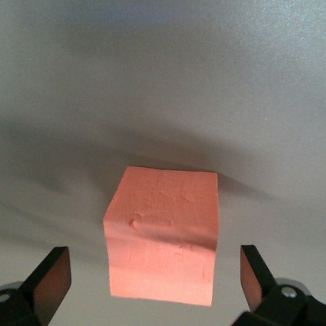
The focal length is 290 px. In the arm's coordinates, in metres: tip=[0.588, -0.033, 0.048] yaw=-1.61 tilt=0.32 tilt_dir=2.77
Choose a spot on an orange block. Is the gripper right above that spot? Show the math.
Orange block: pixel (164, 234)
Spot straight below the gripper: (155, 253)
Offset right in the picture ≈ 0.007 m
Offset up in the picture ≈ 0.022 m
Picture right, in the arm's axes = (cos(yaw), sin(yaw)) = (cos(-1.61), sin(-1.61)) = (-0.039, -0.999)
Picture up, in the arm's axes = (-sin(yaw), cos(yaw)) = (0.999, -0.039)
Move = offset right · picture right + offset up · picture up = 0.007 · (-0.039, -0.999) + 0.022 · (0.999, -0.039) = (0.022, -0.008) m
Target = tip + move = (0.588, -0.033) + (0.022, -0.008) = (0.610, -0.041) m
Length of the move = √(0.022² + (-0.008)²) = 0.023 m
Lined up (within 0.02 m)? 0.023 ≥ 0.02, so no
